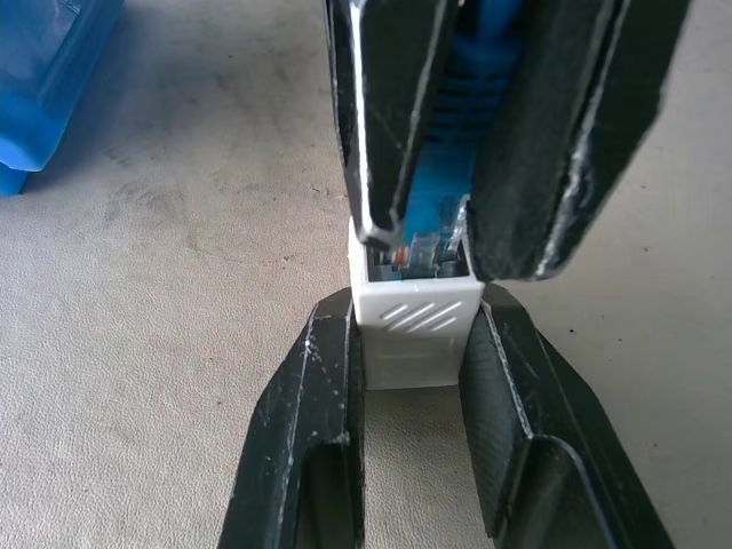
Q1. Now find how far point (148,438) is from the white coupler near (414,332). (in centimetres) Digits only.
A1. 5.7

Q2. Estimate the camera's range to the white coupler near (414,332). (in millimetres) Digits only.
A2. 81

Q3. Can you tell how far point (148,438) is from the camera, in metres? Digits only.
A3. 0.088

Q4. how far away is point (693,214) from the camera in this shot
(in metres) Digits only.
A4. 0.115

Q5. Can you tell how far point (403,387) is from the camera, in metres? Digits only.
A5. 0.084

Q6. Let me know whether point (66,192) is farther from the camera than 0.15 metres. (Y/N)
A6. N

